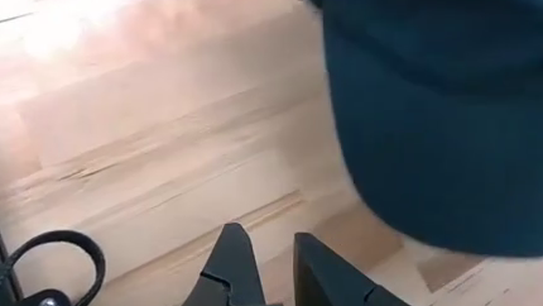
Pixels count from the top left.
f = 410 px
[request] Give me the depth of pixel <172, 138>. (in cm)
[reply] ~28.0 cm
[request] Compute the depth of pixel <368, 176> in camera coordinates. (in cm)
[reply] ~23.1 cm
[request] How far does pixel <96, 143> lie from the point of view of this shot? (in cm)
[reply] ~26.7 cm
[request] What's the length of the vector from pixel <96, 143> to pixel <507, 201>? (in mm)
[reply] ~245 mm
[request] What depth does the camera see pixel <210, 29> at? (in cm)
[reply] ~31.3 cm
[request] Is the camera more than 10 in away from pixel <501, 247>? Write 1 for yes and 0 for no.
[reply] 0
